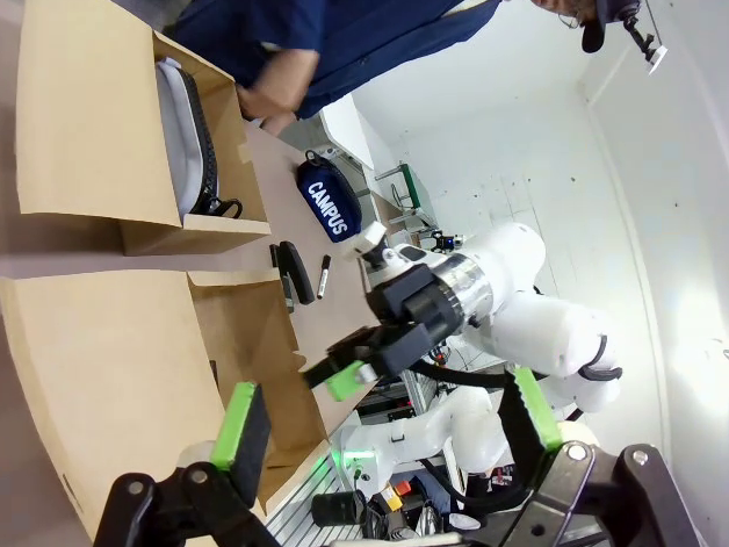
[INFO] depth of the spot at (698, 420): 260 cm
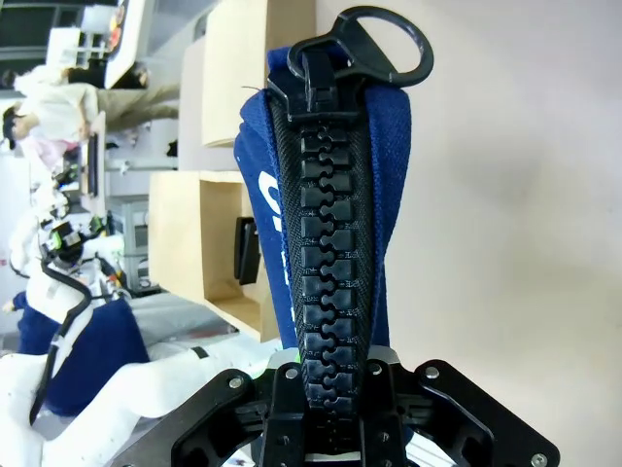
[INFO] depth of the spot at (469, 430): 8 cm
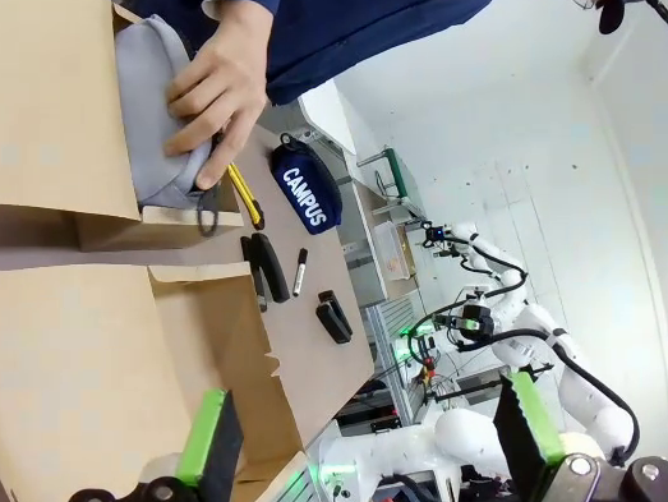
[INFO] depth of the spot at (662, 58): 231 cm
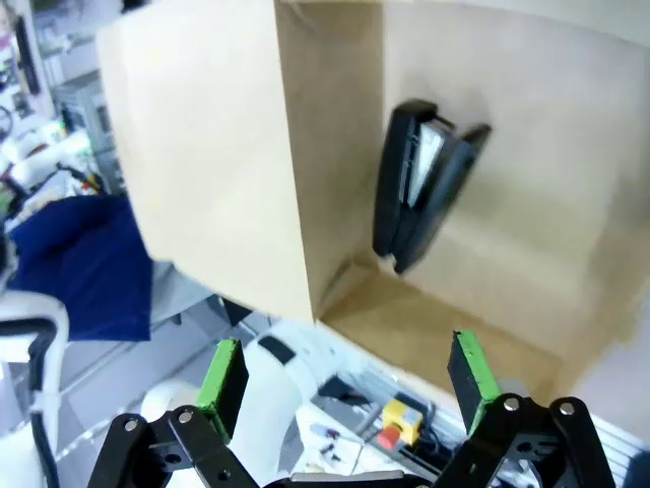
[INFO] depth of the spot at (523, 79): 16 cm
